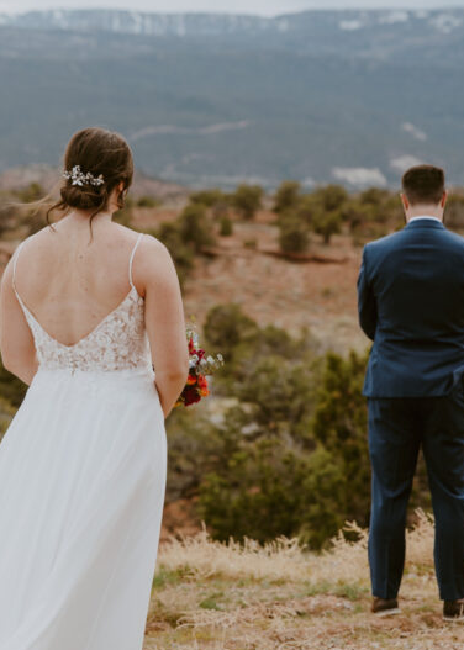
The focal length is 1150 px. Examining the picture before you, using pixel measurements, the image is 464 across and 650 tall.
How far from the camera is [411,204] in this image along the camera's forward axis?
625cm

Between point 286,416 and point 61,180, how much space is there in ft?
65.9

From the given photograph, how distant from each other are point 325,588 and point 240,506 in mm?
11507

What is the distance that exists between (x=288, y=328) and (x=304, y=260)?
1065 centimetres

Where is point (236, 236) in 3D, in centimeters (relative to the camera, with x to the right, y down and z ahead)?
(22, -453, 5881)

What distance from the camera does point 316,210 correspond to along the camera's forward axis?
205 feet

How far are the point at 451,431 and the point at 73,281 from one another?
2.53 meters

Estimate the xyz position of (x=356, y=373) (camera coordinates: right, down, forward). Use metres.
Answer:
(2.04, 0.79, 19.10)

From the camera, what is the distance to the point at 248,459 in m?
20.1

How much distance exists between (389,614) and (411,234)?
214 cm

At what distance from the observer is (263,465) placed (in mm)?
19379

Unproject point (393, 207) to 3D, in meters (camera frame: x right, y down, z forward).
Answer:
(8.87, -6.47, 63.94)

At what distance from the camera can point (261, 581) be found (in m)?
7.93

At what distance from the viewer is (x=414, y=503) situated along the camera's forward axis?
1725 cm

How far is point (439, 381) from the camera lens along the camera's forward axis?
20.0ft

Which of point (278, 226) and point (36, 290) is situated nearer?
point (36, 290)

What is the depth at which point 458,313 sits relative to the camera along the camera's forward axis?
615 centimetres

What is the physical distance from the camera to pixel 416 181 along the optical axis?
245 inches

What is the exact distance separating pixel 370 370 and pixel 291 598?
69.0 inches

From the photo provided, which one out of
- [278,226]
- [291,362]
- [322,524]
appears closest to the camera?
[322,524]

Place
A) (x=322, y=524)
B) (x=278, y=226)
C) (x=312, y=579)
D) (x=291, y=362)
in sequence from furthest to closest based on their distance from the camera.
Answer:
(x=278, y=226) → (x=291, y=362) → (x=322, y=524) → (x=312, y=579)

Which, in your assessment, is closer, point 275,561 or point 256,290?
point 275,561

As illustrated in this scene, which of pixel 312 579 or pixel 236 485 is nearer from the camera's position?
pixel 312 579
